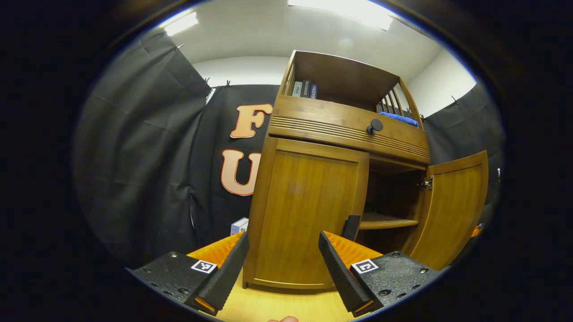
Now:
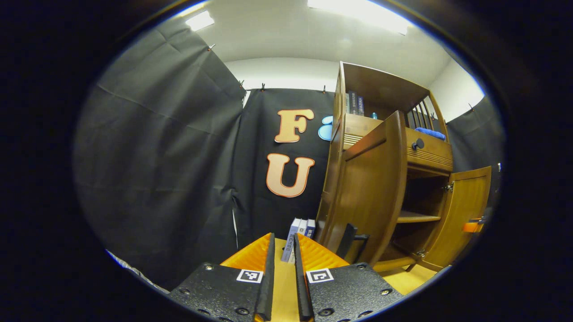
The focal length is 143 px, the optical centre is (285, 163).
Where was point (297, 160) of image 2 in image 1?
[251, 156]
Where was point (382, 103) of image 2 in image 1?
[343, 94]
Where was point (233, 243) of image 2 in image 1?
[192, 241]
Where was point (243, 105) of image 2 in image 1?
[206, 102]
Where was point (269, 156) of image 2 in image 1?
[224, 152]
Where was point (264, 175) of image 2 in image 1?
[219, 173]
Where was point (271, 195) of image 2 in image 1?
[225, 193]
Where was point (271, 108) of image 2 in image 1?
[232, 104]
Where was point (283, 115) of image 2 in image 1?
[242, 110]
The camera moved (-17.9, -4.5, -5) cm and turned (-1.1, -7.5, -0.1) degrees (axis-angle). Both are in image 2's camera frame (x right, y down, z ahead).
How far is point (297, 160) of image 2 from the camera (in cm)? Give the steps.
In image 1: (251, 156)
Lens distortion: small
With the camera's turn undone = (251, 156) rotated by (1.1, 7.5, 0.1) degrees = (270, 153)
Shift in x = 270 − 297 = -27 px
Pixels from centre = 270 − 285 = -15 px
Depth = (focal length × move right − pixels from centre × move ahead) / shift = (143 × (-17.9) − (-15) × (-5)) / (-27) = (-2559.7 − 75) / (-27) = -2634.7 / (-27) = 97.6 cm
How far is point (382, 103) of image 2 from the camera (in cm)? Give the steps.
In image 1: (343, 94)
Lens distortion: too large to triangulate
Estimated depth ≈ 73.1 cm
